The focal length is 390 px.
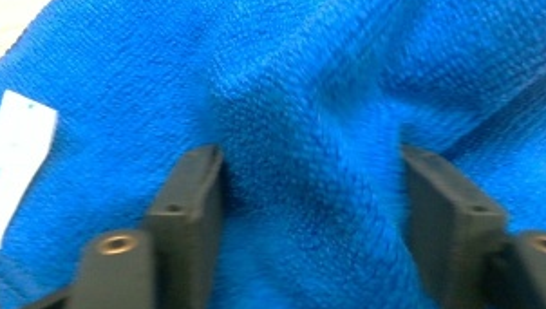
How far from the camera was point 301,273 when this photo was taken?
0.282 ft

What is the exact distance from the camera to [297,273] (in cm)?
8.6

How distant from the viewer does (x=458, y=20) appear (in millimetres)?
85

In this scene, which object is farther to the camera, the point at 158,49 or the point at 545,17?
the point at 158,49

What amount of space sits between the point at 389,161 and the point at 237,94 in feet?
0.12

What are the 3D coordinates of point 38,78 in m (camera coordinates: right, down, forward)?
(-0.065, -0.021, 0.107)

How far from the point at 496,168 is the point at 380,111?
1.22 inches

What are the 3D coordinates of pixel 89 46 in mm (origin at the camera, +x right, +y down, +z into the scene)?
(-50, -29, 105)

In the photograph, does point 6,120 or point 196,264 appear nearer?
point 196,264

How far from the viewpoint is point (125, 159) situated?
101mm

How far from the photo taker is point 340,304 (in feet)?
0.27

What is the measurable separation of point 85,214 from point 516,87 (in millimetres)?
103

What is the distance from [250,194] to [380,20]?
0.154 feet

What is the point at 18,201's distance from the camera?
9.9cm

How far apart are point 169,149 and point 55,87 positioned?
0.04 meters

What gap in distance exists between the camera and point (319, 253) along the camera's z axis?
0.08m

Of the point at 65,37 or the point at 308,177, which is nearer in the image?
the point at 308,177

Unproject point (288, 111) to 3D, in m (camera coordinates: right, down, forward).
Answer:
(0.003, -0.009, 0.078)

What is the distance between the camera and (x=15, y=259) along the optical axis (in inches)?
3.71

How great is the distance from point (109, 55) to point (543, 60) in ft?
0.34

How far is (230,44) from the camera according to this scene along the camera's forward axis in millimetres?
100
